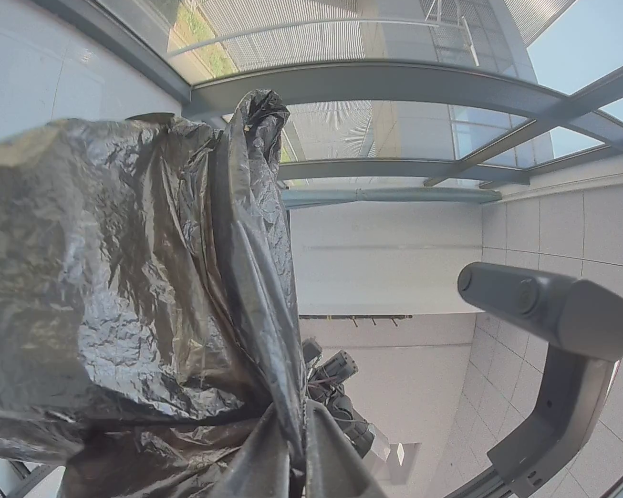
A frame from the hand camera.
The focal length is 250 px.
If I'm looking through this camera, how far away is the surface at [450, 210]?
The depth is 8.1 ft.
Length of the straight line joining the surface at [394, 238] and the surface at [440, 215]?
That's roughly 1.9 ft.
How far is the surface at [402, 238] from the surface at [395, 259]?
Straight line: 0.7 ft.
